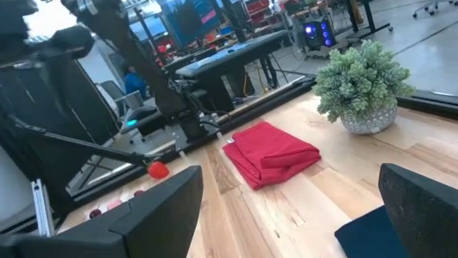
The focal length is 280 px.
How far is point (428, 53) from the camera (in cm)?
305.4
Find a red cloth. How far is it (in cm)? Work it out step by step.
Pixel: (268, 143)
Edges: (238, 170), (292, 136)
Apparent size = sqrt((292 - 238)^2 + (170 - 136)^2) = 64 px
Actual size: about 12.3 cm
Depth = focal length * actual size / apparent size = 280 * 12.3 / 64 = 53.8 cm
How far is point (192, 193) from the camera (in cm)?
9.4
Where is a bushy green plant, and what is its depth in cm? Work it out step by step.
Pixel: (360, 84)
Edges: (315, 94), (402, 67)
Apparent size = sqrt((402 - 315)^2 + (94 - 67)^2) = 91 px
Actual size: about 13.2 cm
Depth = focal length * actual size / apparent size = 280 * 13.2 / 91 = 40.6 cm
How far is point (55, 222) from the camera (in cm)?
65.0
